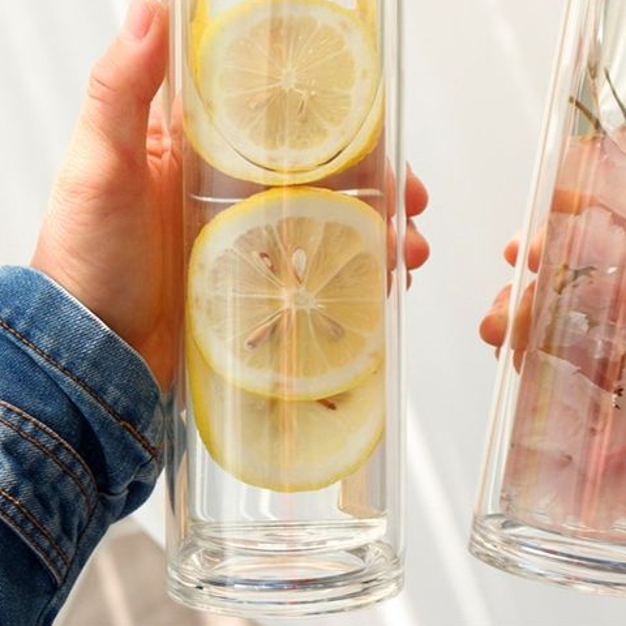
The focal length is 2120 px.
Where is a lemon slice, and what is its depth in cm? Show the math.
Location: (291, 292)
Edge pixels: (270, 394), (312, 188)
Apparent size = √((312 − 270)² + (394 − 188)²) = 210 px
Actual size ≈ 5.7 cm
Distance from the camera = focal length × actual size ÷ apparent size = 2120 × 5.7 ÷ 210 = 57.5 cm
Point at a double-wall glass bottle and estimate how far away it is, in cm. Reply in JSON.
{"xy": [287, 164], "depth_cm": 56.8}
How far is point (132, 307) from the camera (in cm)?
64.5
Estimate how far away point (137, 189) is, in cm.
63.8
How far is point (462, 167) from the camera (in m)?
0.76
